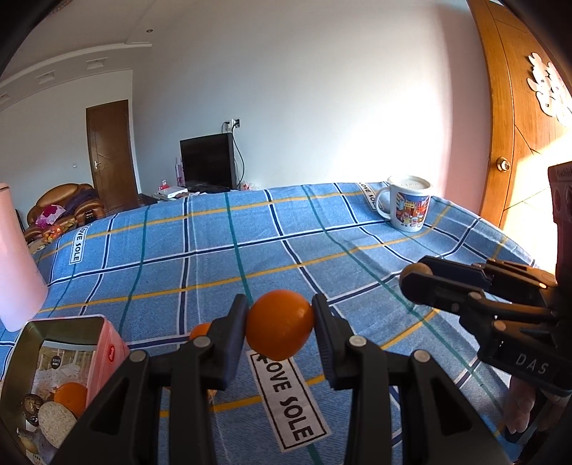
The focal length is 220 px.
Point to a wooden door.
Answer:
[515,125]

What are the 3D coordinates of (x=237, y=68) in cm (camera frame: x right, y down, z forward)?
(-33.1, -138.0, 128.2)

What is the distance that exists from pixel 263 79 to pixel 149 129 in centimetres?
239.7

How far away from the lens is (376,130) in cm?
96.2

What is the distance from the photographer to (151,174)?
9.907 feet

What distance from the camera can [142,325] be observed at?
0.190 meters

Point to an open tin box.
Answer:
[34, 349]

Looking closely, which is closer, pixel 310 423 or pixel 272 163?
pixel 310 423

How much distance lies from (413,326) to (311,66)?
1.404m

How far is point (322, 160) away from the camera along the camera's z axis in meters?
1.241

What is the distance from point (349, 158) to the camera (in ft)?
3.725

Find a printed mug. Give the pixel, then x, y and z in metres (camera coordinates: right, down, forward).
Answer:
(408, 207), at (0.243, -0.070, 0.359)

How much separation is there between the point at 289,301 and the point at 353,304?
142 mm

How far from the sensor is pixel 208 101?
5.288 ft

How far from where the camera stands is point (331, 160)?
1.207m

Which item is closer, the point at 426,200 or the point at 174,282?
the point at 174,282

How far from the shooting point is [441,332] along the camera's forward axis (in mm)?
166

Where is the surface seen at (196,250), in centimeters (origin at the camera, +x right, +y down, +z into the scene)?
(-12.9, 0.9, 32.0)

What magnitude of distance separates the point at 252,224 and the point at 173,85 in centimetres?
264.2

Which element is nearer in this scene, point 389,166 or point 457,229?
point 457,229
